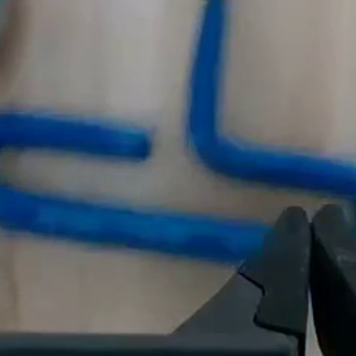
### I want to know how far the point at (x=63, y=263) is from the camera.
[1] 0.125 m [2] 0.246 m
1

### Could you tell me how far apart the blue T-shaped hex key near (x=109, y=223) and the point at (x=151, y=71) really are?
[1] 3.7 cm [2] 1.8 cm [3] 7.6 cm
1

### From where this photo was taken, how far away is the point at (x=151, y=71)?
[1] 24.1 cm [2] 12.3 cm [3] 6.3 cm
2

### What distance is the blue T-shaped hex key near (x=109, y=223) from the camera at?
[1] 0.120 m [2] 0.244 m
1

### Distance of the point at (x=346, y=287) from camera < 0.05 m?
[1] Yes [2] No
2

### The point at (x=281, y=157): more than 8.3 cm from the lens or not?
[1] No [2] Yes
2

